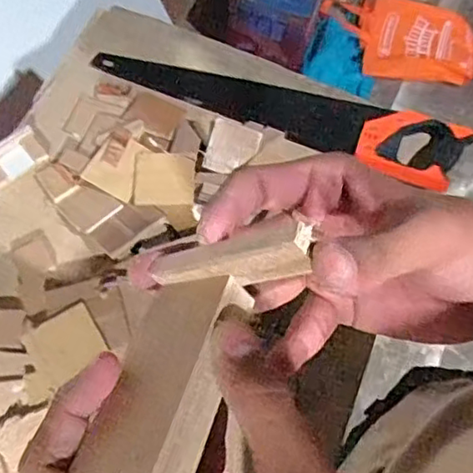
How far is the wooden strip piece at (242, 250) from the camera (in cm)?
23.7
